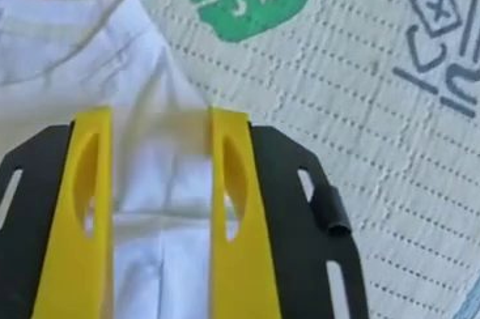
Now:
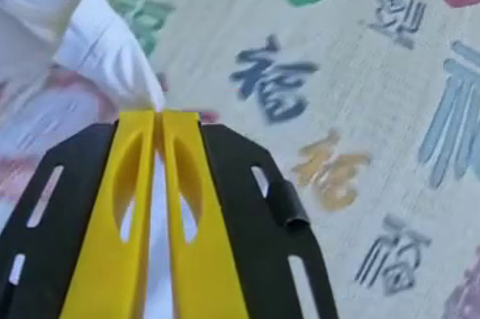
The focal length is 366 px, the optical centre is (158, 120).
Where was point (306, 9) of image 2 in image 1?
[257, 46]
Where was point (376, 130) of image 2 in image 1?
[382, 299]
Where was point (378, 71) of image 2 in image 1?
[403, 180]
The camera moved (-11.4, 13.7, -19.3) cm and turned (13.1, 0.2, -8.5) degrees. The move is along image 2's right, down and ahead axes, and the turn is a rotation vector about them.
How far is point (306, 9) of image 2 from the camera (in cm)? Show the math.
Match in image 1: (257, 46)
Lens distortion: too large to triangulate
Depth by eye: about 38.3 cm
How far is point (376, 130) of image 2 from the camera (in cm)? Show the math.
Match in image 1: (382, 299)
Lens distortion: too large to triangulate
Depth by eye: about 32.8 cm
